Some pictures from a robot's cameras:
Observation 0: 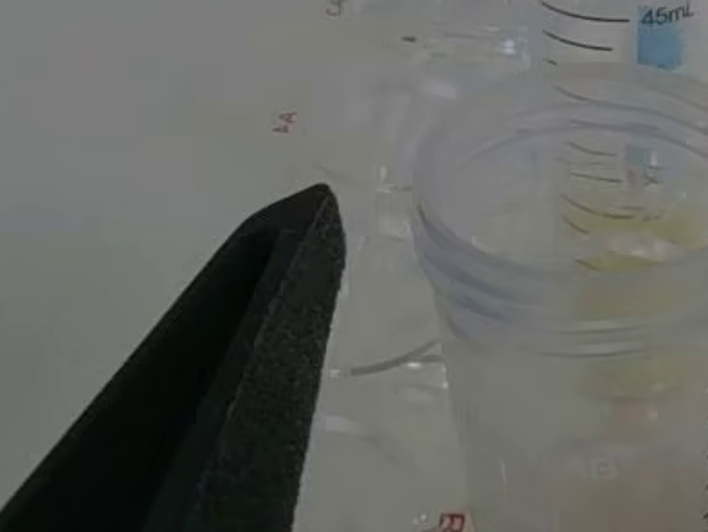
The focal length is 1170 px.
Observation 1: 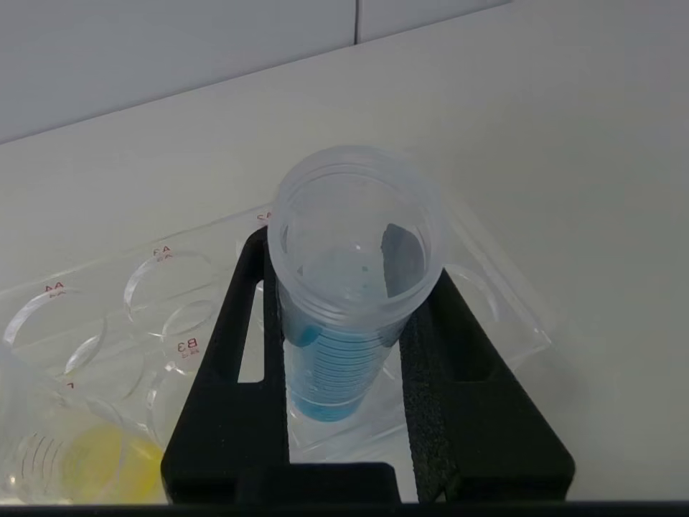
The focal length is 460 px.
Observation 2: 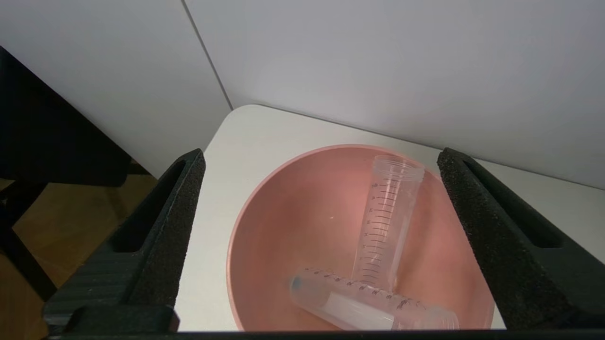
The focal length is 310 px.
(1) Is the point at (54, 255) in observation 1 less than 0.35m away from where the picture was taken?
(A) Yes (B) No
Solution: A
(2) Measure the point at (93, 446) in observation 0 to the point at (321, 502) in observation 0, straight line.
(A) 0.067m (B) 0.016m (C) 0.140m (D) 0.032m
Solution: C
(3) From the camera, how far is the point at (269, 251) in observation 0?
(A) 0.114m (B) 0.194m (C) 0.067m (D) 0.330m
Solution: A
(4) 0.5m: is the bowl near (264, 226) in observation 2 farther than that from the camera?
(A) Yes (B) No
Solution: B
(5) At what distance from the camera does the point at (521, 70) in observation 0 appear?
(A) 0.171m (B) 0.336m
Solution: B
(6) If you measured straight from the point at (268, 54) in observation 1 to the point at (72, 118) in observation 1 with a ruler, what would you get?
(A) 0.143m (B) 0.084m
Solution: A
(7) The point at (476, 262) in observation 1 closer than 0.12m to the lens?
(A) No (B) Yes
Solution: A
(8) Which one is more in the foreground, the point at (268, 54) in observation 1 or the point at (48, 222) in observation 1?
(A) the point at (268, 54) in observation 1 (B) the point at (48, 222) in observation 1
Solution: B
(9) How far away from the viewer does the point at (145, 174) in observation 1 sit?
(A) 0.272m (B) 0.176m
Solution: A
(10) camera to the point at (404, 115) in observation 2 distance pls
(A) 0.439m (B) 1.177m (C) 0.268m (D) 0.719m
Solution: C
